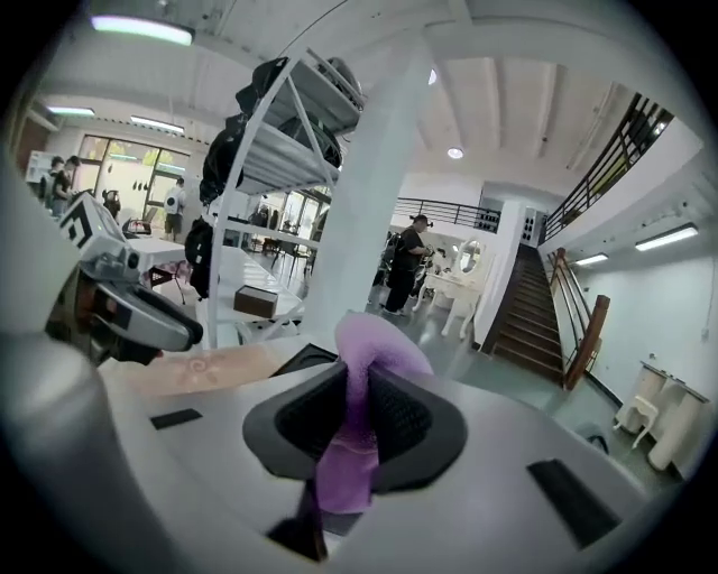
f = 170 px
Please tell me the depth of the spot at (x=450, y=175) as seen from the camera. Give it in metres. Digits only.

4.80

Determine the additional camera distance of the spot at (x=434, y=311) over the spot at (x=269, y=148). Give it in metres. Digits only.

2.56

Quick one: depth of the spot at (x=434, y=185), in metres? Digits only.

5.13

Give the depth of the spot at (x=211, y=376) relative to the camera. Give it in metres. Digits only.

0.23

